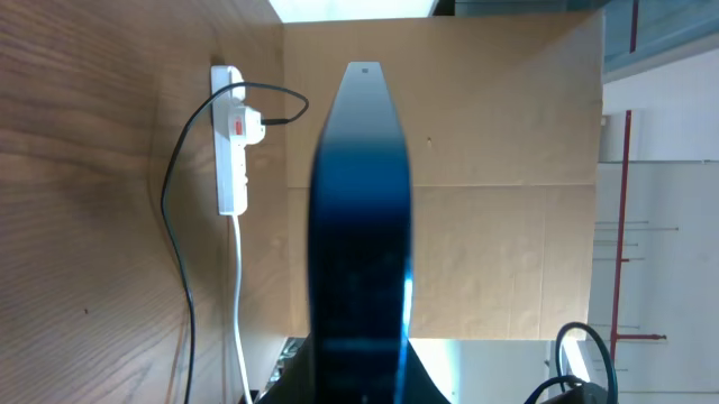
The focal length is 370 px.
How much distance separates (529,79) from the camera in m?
0.896

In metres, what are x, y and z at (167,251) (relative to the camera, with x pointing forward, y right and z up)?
(0.390, -0.209, -0.053)

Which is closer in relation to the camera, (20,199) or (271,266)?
(20,199)

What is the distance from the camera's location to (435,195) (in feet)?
3.135

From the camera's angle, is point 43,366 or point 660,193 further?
point 660,193

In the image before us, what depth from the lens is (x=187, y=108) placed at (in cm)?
43.4

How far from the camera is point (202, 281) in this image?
18.54 inches

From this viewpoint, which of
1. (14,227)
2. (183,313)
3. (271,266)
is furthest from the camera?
(271,266)

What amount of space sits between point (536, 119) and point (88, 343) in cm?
95.6

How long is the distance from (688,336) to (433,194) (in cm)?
366.8

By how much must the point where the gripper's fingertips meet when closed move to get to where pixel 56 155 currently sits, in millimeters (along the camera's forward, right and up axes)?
(152, -209, 66)

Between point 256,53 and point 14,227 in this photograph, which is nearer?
point 14,227

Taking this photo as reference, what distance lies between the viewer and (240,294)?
23.99 inches

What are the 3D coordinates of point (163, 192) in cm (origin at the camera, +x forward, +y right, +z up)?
(38.0, -20.8, 1.1)

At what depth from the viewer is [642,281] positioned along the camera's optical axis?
10.466ft

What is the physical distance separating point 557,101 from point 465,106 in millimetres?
225

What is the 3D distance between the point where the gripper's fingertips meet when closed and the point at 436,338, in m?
0.992

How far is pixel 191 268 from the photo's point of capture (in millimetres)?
443

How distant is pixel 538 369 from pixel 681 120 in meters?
2.252

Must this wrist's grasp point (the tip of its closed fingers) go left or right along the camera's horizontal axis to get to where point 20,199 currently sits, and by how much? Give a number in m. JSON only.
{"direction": "left", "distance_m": 0.209}

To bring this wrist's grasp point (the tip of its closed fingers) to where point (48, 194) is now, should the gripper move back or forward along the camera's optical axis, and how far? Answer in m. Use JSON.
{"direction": "forward", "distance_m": 0.146}

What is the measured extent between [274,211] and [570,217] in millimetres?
741

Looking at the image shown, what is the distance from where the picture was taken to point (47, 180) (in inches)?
9.47

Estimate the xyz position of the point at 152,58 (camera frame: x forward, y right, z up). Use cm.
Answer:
(36.3, -21.1, 14.4)

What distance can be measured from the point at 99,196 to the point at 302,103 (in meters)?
0.700

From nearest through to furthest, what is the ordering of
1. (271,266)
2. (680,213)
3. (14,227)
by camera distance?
(14,227) < (271,266) < (680,213)

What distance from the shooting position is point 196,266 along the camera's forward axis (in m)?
0.453
